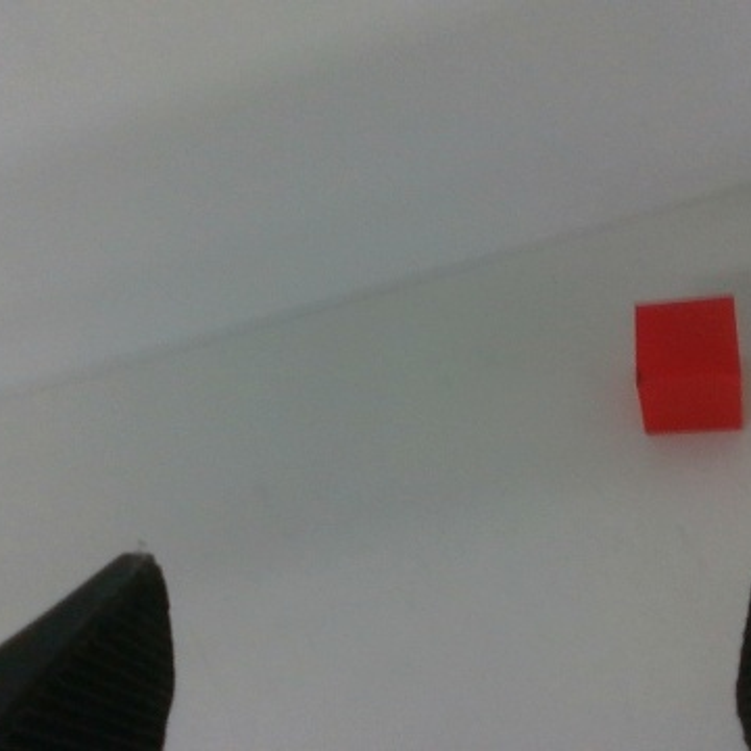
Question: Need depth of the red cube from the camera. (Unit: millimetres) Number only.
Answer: 473

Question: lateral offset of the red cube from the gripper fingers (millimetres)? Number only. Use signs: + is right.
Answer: 134

